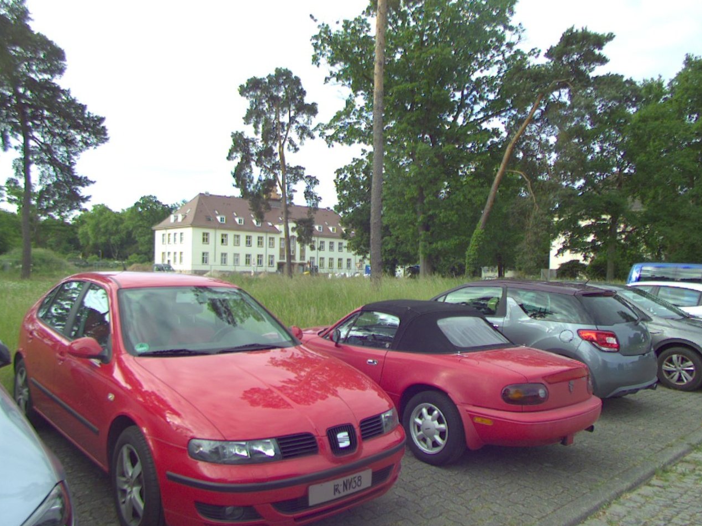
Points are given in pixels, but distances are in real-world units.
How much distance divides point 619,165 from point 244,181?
36.0 metres

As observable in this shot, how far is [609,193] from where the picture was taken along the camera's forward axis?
158 feet

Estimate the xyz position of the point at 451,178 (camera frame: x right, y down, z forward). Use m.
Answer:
(8.76, -7.14, 49.29)

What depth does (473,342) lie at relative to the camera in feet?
17.1

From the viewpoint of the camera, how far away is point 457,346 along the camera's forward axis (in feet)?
15.3

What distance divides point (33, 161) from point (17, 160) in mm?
6963

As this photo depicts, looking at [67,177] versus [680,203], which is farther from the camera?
[680,203]

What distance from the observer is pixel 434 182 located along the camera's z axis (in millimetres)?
48760

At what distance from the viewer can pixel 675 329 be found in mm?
8369

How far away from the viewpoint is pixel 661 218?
51.6 metres

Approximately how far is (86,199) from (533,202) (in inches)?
1392

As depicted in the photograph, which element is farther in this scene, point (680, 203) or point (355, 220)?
point (355, 220)

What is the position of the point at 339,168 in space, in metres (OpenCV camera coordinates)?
(-1.67, -12.45, 75.44)

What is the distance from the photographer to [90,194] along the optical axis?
42563 mm

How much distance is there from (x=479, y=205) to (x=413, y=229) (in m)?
8.14

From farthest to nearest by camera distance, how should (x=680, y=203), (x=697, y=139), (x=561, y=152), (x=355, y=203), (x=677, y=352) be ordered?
(x=355, y=203)
(x=697, y=139)
(x=680, y=203)
(x=561, y=152)
(x=677, y=352)

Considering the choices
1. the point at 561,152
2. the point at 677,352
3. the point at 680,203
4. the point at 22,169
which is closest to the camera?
the point at 677,352

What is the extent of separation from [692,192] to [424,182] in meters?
31.4

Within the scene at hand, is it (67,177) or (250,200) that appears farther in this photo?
(250,200)

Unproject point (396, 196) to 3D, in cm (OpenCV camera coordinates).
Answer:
(383, -546, 4781)

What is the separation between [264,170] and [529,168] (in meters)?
26.3

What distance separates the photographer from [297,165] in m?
57.0

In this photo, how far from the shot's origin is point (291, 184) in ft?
191
